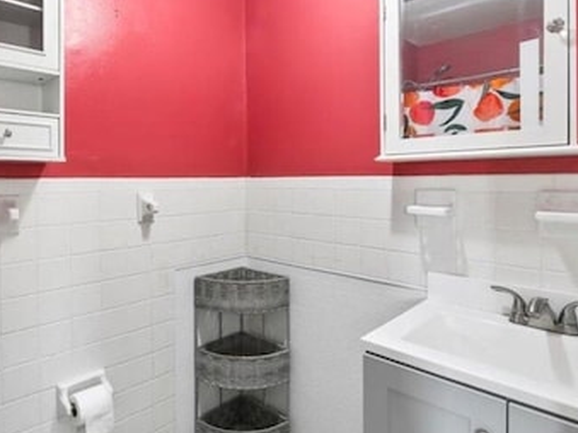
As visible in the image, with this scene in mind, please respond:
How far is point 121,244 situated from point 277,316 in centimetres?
83

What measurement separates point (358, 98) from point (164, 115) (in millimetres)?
838

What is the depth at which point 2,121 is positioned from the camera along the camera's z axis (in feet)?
3.59

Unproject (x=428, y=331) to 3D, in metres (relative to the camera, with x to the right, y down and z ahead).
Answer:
(0.43, 0.36, 1.46)

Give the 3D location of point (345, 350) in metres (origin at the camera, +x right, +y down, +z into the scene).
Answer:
(0.21, 0.55, 1.85)

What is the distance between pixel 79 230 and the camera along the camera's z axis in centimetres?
146

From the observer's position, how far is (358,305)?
180 centimetres

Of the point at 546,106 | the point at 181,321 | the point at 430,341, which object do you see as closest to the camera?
the point at 546,106

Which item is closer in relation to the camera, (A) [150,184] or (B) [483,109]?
(B) [483,109]

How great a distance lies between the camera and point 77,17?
4.59ft

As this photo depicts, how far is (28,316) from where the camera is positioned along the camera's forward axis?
133 cm

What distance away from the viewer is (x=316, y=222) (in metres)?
1.91

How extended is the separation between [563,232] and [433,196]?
38 centimetres

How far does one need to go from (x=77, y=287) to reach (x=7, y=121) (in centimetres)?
66

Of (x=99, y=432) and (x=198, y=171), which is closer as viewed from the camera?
(x=99, y=432)

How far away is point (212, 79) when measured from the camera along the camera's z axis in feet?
6.47

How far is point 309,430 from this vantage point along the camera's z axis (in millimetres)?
1979

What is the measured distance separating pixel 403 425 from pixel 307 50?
1.49 meters

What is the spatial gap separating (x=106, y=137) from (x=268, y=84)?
0.88 m

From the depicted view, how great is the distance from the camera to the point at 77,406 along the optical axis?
1.41m

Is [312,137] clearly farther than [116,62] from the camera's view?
Yes

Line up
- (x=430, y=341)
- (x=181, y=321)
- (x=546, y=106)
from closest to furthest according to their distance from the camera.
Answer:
(x=546, y=106), (x=430, y=341), (x=181, y=321)

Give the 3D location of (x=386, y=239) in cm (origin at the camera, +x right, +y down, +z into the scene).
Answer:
(35, 8, 171)
